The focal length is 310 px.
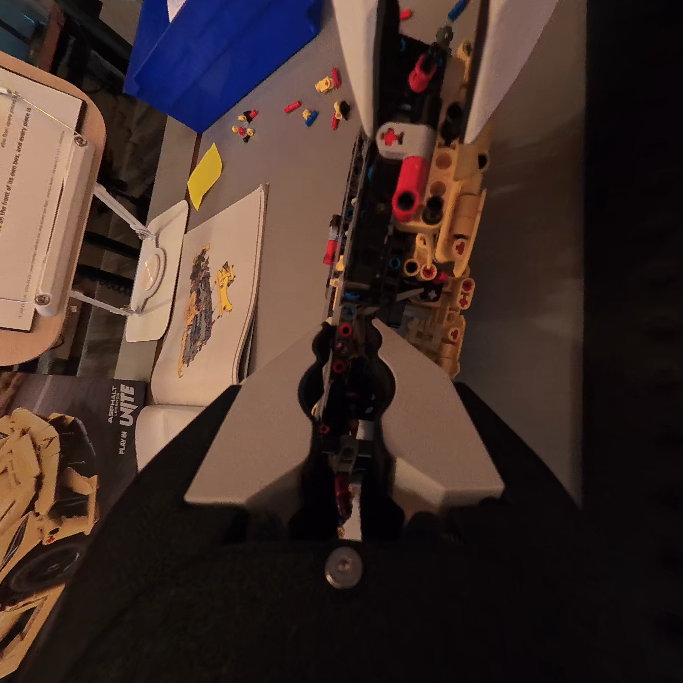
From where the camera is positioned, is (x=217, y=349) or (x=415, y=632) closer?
(x=415, y=632)

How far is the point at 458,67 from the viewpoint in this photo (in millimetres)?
112

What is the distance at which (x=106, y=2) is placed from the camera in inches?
124.34

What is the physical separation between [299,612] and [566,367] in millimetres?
167

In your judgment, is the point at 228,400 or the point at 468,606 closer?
the point at 468,606

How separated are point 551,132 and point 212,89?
1.473ft

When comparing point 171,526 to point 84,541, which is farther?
point 84,541

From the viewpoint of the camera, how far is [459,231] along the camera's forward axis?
0.115 meters

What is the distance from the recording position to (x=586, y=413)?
0.456 feet

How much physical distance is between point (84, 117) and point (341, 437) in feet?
1.691

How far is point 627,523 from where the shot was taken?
116 mm

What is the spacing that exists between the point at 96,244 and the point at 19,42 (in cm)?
276.9

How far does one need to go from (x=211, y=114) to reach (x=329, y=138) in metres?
0.286

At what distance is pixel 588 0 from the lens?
17.7 centimetres

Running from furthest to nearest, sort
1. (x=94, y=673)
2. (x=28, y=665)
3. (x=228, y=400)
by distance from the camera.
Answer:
(x=28, y=665) → (x=228, y=400) → (x=94, y=673)

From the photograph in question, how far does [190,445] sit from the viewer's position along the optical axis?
0.246ft

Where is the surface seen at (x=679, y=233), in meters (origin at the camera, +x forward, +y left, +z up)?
(0.124, -0.138, 0.043)

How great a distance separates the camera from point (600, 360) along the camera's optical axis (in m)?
0.136

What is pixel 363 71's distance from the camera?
8.3cm

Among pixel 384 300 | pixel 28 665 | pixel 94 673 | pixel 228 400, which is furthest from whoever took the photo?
pixel 28 665

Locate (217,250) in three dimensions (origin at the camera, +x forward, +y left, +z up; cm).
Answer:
(41.0, 16.0, 11.5)

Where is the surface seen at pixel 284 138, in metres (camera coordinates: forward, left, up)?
(0.363, 0.064, 0.228)

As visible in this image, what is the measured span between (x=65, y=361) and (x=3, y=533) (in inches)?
142.84
